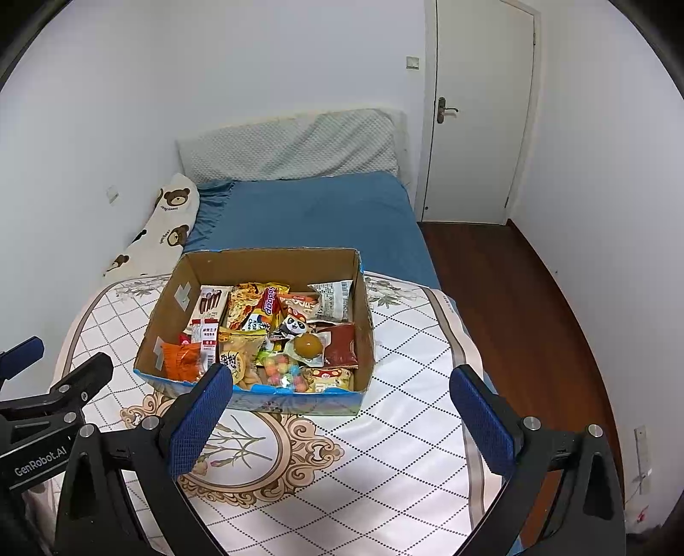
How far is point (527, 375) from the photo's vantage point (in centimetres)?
116.0

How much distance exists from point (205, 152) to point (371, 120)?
1.194 meters

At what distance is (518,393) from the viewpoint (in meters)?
1.100

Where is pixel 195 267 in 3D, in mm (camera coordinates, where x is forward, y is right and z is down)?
(479, -299, -50)

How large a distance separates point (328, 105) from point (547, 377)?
2.185 metres

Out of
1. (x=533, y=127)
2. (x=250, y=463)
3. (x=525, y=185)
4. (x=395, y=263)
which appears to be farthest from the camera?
(x=525, y=185)

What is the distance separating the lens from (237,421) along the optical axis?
1.202ft

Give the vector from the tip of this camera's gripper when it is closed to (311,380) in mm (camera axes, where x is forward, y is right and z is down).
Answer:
(249, -46, 94)

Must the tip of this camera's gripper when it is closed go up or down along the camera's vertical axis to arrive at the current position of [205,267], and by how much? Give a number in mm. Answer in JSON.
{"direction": "up", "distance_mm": 87}

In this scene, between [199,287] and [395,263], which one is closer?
[199,287]

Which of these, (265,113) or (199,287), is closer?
(199,287)

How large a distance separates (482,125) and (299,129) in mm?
1343

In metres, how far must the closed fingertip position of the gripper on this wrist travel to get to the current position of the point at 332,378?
0.261

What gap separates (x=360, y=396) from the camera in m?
0.309

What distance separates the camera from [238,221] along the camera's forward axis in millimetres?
1363

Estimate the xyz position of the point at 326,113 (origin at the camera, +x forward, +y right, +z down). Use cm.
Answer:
(143.8, -10.2, -116.3)

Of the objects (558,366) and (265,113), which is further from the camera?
(265,113)

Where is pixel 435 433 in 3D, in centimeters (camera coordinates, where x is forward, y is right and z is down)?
(35.0, 14.5, 21.8)

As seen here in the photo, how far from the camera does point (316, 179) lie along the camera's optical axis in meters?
1.633

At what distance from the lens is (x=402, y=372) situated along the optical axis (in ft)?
1.370

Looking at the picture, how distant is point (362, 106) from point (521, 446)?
6.261ft

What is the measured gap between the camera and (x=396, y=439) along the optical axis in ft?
1.154

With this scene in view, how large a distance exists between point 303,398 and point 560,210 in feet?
6.883

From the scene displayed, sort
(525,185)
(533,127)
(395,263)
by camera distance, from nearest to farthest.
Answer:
(395,263) → (533,127) → (525,185)

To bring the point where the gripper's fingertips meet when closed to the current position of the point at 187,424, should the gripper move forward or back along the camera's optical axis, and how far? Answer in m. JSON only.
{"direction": "back", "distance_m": 0.060}

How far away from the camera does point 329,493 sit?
1.002 feet

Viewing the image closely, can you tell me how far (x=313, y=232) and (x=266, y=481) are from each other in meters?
1.104
